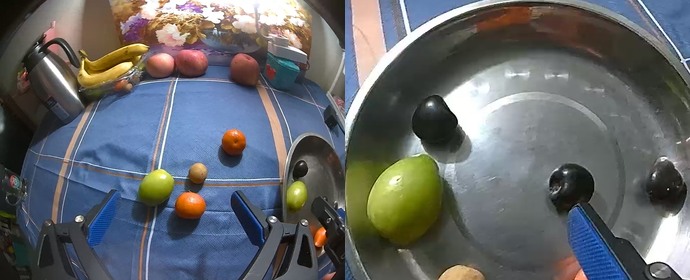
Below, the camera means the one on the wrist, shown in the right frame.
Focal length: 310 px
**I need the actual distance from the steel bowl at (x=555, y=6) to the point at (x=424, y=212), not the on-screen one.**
I'd say 15.7 cm.

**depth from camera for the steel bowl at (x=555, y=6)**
Estimated at 20.1 cm.

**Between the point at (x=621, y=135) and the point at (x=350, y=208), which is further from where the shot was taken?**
The point at (x=621, y=135), by depth.

